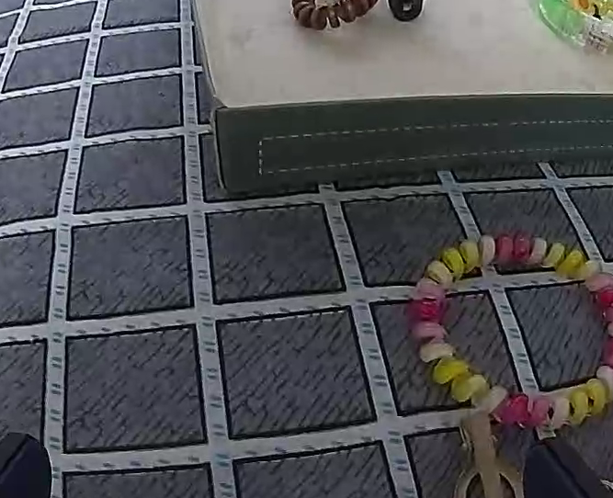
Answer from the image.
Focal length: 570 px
How far from the camera would you say the point at <354, 472> is? Roughly is fine. Don't use digits.
One hundred thirty millimetres
Estimate, in the real 3D scene, the distance from the point at <380, 234> to the point at <516, 261>. Roughly is fine. Don't use digits.
Forty-four millimetres
Depth to the point at <141, 205>, please. Roughly is fine. Don't use digits.
One hundred seventy-seven millimetres
From the camera's point of view, how much farther is the point at <380, 234> than the point at <54, 393>? Roughly is fine. Don't use digits.
Thirty-eight millimetres
Camera-to-point at <541, 54> range? Roughly is fine. Don't use digits.
Two hundred forty-four millimetres
Range to the point at <464, 480>? Roughly is fine. Don't use digits.
One hundred twenty-eight millimetres
